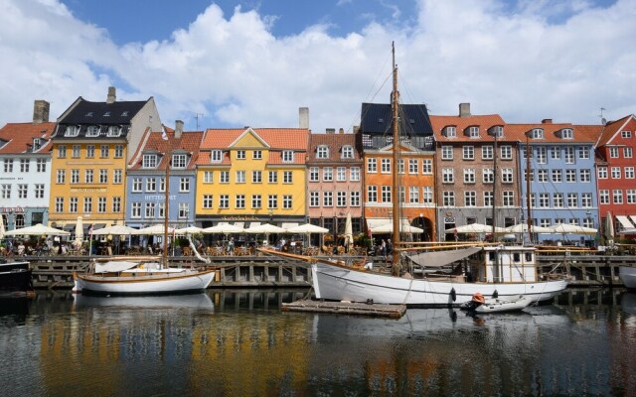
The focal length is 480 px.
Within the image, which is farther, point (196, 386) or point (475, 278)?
point (475, 278)

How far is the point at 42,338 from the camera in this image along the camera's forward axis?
18.9m

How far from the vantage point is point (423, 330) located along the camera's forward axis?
2050cm

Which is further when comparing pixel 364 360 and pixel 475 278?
pixel 475 278

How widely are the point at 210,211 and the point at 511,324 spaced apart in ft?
105

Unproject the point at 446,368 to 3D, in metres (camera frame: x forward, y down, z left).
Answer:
(14.98, 5.37, -4.05)

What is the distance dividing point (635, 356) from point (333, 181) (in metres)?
33.1

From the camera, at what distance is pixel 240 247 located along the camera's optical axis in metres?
38.6

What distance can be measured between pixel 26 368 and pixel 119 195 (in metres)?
35.1

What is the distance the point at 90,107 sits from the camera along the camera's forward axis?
51844 millimetres

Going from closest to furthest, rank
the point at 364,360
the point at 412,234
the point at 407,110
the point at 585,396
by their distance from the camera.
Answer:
the point at 585,396 → the point at 364,360 → the point at 412,234 → the point at 407,110

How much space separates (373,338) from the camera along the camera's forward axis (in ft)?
61.5

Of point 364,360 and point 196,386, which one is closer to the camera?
point 196,386

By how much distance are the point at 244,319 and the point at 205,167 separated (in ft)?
89.2

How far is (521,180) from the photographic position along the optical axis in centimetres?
4762

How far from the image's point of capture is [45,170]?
1928 inches

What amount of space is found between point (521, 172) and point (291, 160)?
75.9 ft

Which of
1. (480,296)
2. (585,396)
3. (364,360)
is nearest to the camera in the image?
(585,396)

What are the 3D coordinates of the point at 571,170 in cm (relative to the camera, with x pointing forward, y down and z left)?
(4828, -287, -2576)

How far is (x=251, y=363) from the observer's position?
15430 millimetres

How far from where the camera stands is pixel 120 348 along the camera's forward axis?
1742cm

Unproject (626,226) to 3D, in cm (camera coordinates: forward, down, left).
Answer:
(4606, 274, -2987)

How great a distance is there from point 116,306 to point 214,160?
23.1m
